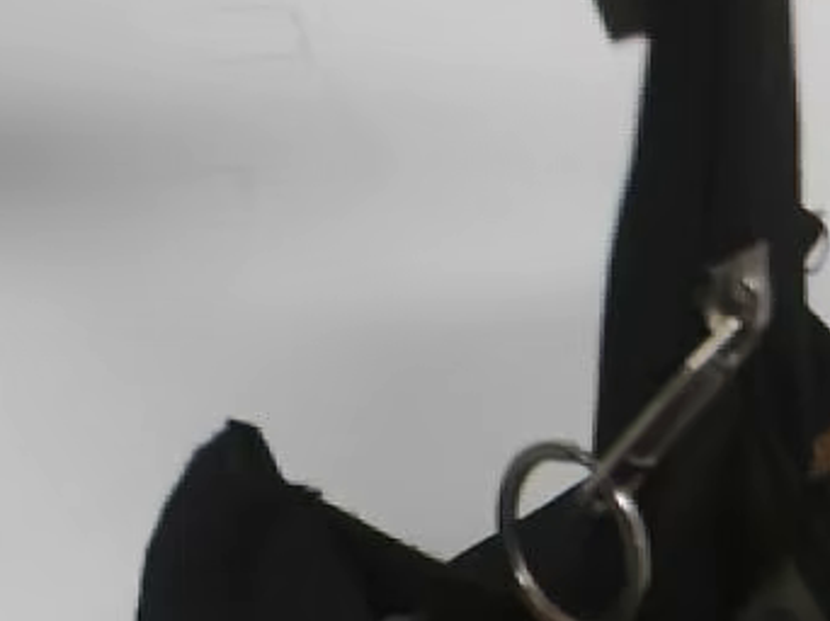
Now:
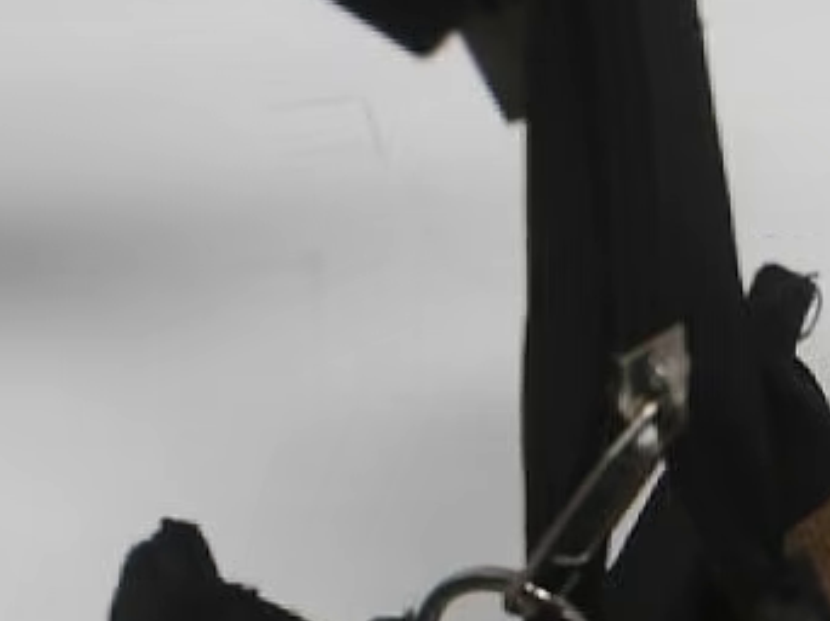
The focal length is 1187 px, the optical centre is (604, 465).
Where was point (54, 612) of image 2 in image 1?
out of view
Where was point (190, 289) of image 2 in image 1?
[115, 198]
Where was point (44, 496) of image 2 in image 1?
out of view
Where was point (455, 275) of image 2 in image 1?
[389, 195]
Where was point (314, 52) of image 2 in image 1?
out of view
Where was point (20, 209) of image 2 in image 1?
out of view
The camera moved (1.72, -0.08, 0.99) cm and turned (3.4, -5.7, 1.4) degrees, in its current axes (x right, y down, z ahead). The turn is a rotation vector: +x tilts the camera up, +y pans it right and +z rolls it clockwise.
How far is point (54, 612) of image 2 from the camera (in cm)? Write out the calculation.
Match in image 1: out of view, so can't triangulate
Depth by eye ≈ 34.5 cm
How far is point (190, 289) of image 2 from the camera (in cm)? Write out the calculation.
Match in image 1: (115, 198)
Lens distortion: small
Without the rotation = (115, 198) rotated by (-3.4, 5.7, -1.4) degrees = (247, 289)
Shift in x = 247 - 190 = 57 px
Pixels from centre = 247 - 604 = -357 px
Depth = (focal length × move right - pixels from centre × move ahead) / shift = (1187 × 1.72 - (-357) × 0.99) / 57 = (2041.64 - (-353.43)) / 57 = 2395.07 / 57 = 42.0 cm
